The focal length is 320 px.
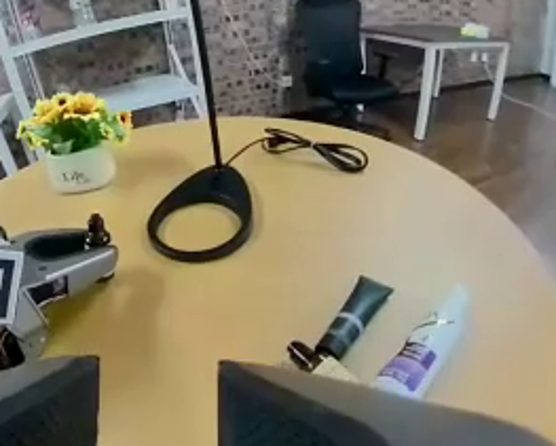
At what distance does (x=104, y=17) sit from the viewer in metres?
1.61

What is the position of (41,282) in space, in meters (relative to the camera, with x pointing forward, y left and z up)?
(0.219, 0.197, -0.056)

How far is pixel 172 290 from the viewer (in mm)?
338

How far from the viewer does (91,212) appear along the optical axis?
0.45 meters

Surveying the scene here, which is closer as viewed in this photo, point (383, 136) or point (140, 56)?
point (140, 56)

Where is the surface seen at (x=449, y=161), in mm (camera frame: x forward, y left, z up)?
(2270, -1225, 407)

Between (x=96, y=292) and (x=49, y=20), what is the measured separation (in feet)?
6.95

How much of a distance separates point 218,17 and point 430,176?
208.8cm

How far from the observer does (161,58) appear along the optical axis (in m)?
1.94

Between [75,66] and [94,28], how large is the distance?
2.341ft

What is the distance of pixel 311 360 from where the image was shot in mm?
259

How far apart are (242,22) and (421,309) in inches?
93.14

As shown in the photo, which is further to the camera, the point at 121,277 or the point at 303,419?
the point at 121,277

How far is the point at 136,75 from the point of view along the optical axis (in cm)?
191.5

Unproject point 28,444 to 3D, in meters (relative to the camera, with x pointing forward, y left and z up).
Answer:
(0.058, 0.060, -0.063)

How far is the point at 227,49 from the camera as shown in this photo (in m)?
2.15

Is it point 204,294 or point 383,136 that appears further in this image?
point 383,136

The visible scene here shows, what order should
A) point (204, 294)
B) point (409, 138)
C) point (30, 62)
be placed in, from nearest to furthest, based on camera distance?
point (204, 294) → point (30, 62) → point (409, 138)

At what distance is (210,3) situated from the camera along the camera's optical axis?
6.273 ft

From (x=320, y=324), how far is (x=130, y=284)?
8.42 inches

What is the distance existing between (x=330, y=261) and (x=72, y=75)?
2169mm

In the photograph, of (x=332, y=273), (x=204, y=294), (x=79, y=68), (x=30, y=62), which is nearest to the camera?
(x=204, y=294)

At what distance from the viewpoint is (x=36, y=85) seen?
155.3cm
